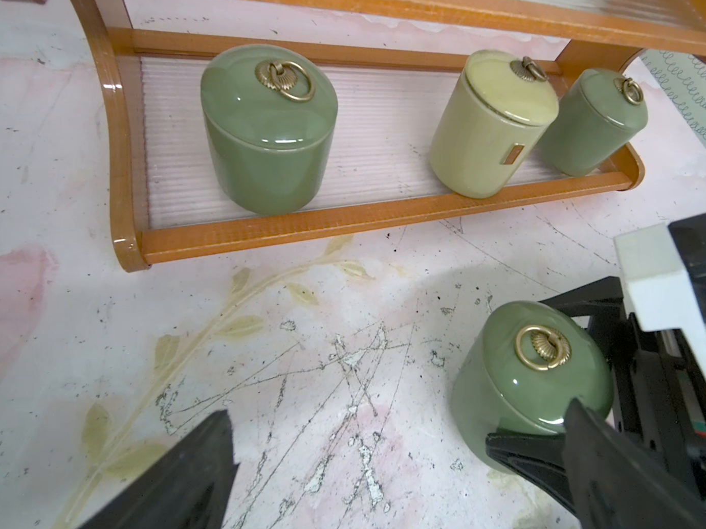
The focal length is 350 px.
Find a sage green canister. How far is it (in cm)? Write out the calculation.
Pixel: (266, 93)
Endpoints: (208, 139), (336, 117)
Size in pixels = sqrt((336 - 208)^2 + (139 - 117)^2) = 130 px
Real size ≈ 7.1 cm
Distance = focal length * real size / size in pixels = 350 * 7.1 / 130 = 19.1 cm
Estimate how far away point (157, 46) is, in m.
0.272
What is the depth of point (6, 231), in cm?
20.7
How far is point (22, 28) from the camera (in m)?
0.265
